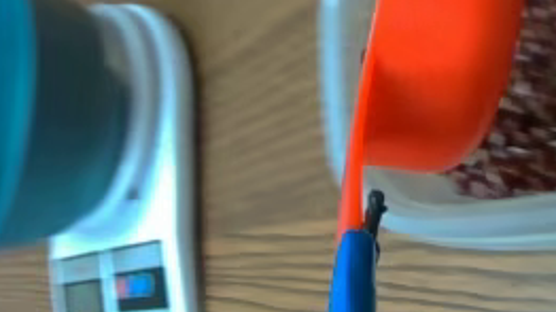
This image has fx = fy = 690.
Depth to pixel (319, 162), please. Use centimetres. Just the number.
34.3
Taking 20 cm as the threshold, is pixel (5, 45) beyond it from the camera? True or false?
True.
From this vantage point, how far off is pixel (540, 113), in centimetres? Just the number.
21.8
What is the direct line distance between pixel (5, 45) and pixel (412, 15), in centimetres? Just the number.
40.9
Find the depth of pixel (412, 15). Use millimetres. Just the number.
130
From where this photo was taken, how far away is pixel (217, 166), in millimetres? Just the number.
408
